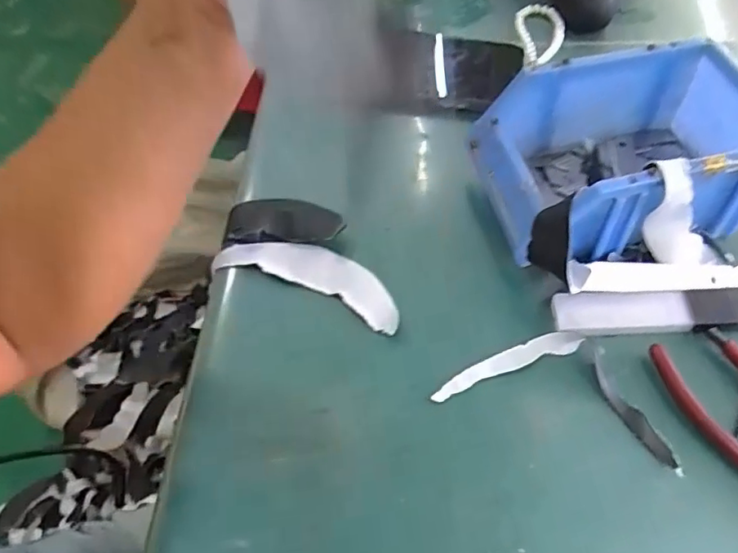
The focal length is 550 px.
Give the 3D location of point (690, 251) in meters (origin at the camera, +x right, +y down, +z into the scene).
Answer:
(0.205, -0.016, 0.337)

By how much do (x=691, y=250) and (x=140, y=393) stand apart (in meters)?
0.78

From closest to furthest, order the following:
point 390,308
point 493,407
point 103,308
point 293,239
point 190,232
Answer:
point 103,308 < point 493,407 < point 390,308 < point 293,239 < point 190,232

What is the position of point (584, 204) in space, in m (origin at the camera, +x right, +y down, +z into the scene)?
(0.121, -0.040, 0.301)

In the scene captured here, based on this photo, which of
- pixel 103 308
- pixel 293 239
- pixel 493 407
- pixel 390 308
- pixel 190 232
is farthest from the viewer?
pixel 190 232

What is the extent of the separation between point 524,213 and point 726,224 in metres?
0.14

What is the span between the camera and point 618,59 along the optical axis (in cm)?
35.9

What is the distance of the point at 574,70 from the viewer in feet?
1.18

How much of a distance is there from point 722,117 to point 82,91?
0.44 meters

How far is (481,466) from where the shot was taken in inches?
11.48

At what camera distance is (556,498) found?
277 mm

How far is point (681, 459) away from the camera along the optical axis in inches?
10.91

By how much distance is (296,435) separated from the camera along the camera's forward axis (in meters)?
0.30

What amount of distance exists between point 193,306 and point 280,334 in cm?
60.4

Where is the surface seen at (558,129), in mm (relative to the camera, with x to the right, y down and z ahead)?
(140, -109, 397)

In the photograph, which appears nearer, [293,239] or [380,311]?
[380,311]

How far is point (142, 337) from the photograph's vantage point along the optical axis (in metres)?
0.88

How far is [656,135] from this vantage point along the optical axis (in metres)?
0.41

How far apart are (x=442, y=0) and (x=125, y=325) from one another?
0.65 metres

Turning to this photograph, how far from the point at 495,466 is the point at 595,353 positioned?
8.9cm

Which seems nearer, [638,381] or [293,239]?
[638,381]

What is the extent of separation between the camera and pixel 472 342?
331 mm

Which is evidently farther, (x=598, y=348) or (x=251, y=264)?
(x=251, y=264)
